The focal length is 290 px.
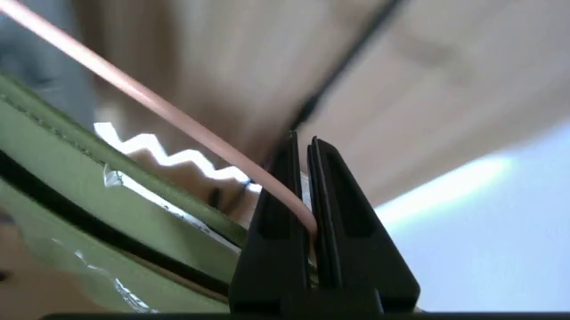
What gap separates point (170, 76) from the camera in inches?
34.07

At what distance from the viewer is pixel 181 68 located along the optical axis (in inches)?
32.96

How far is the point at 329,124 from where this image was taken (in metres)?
0.91

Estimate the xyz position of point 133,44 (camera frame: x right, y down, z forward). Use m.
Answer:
(-0.409, -0.320, 0.780)

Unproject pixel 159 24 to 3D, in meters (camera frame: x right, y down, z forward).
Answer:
(-0.314, -0.348, 0.727)

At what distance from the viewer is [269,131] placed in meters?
0.98

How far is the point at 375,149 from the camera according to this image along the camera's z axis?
0.97 m

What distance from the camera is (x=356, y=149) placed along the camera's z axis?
0.99 m

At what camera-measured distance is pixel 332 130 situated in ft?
3.06

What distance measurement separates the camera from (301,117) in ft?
2.99

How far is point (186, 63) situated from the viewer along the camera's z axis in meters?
0.82
